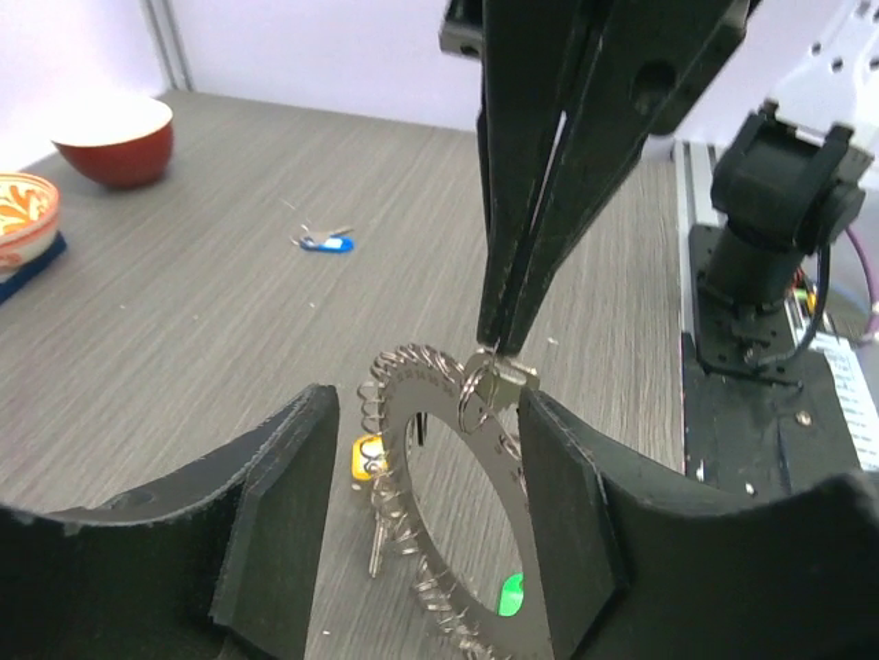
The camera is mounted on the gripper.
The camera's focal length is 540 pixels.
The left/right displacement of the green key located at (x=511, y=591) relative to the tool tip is 0.039m right.
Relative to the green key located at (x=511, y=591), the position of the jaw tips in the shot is higher.
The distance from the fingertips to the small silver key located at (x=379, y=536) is 0.176m.
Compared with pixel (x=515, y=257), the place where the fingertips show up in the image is lower.
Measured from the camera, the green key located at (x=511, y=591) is 0.273m away.
